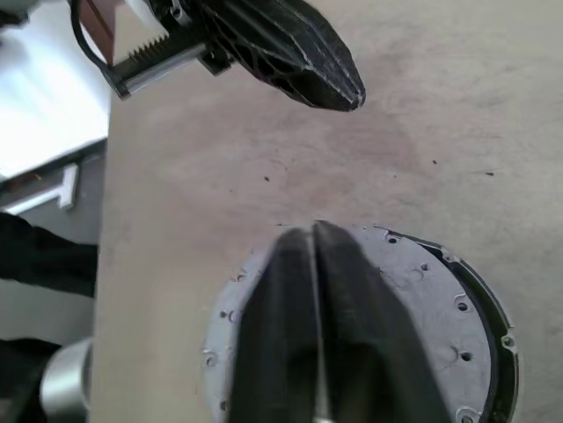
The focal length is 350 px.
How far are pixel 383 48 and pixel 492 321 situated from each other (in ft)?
0.707

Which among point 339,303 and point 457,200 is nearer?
point 339,303

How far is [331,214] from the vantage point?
185 mm

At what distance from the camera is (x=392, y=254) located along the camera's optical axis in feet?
0.395

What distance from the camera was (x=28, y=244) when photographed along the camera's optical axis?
0.771 meters

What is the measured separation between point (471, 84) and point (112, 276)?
0.247 m

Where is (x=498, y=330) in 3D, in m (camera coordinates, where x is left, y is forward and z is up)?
(-0.071, 0.111, -0.038)

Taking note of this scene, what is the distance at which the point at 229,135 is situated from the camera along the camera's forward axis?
0.247 metres

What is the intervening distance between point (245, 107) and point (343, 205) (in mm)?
120

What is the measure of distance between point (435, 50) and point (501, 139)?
0.095 meters

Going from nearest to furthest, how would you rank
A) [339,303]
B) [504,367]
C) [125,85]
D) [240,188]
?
[339,303], [504,367], [125,85], [240,188]

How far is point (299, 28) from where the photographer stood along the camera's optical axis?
11.4 cm

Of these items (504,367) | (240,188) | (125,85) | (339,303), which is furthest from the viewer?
(240,188)

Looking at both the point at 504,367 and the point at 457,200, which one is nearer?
the point at 504,367

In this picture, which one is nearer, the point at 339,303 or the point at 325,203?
the point at 339,303

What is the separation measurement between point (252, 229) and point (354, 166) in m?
0.069

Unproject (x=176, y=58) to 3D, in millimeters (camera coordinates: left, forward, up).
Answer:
(43, 148, 66)

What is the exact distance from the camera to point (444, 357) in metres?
0.102

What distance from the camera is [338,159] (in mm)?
208

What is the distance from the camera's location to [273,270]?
7.5 cm

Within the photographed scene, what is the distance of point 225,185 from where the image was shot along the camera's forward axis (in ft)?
0.717

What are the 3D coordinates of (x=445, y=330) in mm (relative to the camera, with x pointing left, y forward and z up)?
(-52, 107, -36)

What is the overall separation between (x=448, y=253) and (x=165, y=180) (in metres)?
0.182
